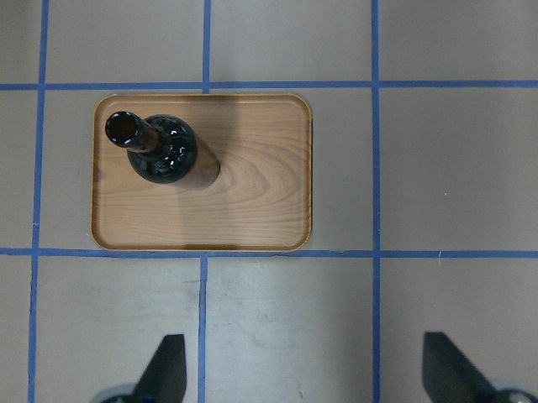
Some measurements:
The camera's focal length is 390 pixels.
- Can you estimate how wide the tray at 256,206 actually is? A rough figure will do.
- 22 centimetres
- the depth at the tray at 256,206? A rough figure will do.
- 55 centimetres
- In the real world, how long is the tray at 256,206? A rough figure will do.
- 31 centimetres
